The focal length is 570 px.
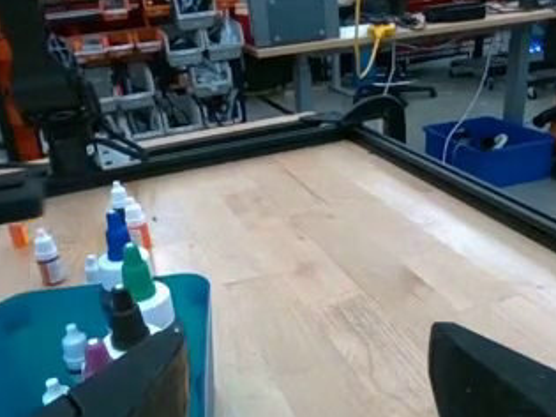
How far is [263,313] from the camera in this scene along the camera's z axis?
413mm

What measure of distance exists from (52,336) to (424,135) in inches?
104.79

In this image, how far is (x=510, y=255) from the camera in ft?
1.502

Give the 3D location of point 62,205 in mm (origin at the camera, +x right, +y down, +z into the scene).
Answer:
(-248, -3, 647)

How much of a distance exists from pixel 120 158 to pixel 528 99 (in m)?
3.278

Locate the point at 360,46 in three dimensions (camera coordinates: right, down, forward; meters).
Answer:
(0.348, -0.679, 2.467)

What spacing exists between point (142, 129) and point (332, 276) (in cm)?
193.2

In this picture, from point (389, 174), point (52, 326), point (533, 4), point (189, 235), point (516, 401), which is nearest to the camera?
point (516, 401)

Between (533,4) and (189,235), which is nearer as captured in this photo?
(189,235)

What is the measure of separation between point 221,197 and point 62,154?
0.212 m

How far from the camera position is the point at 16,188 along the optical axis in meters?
0.330

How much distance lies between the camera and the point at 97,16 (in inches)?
83.03

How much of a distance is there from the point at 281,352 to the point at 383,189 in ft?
0.943

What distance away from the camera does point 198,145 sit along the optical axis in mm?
760

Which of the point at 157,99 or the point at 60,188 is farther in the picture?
the point at 157,99

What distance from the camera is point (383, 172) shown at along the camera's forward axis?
660mm

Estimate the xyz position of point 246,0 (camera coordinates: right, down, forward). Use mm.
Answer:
(-128, -809, 2280)

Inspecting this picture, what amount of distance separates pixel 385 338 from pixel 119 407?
1.069ft

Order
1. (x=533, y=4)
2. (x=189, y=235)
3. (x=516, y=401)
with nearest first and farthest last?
1. (x=516, y=401)
2. (x=189, y=235)
3. (x=533, y=4)

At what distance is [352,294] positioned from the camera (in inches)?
16.86

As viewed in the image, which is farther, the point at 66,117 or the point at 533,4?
the point at 533,4

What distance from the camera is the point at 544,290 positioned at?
1.330 ft

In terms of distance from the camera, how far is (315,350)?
1.210 feet
